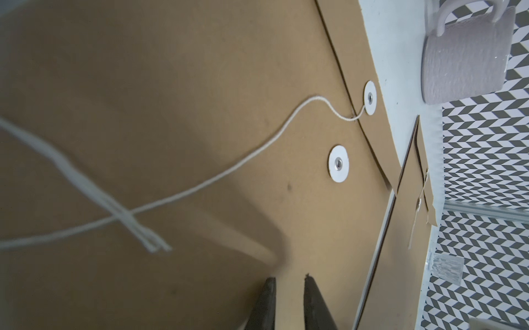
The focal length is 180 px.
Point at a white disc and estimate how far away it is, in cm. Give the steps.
Pixel: (339, 159)
Opposite edges: (338, 145), (338, 182)
Apparent span = 182 - 145 = 37 px
Actual span: about 2.5 cm
Depth = focal length * actual span / apparent span = 180 * 2.5 / 37 = 12.2 cm
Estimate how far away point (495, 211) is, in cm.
65.2
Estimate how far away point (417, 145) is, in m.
0.28
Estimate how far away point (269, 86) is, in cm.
8.5
